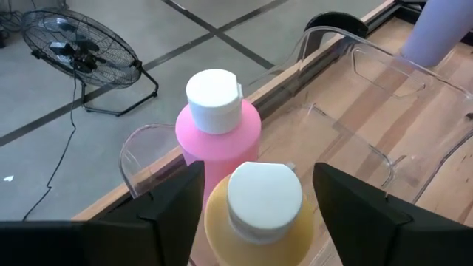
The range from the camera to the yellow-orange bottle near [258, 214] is 7.9 centimetres.
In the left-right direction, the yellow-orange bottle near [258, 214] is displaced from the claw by 0.3 centimetres to the left.
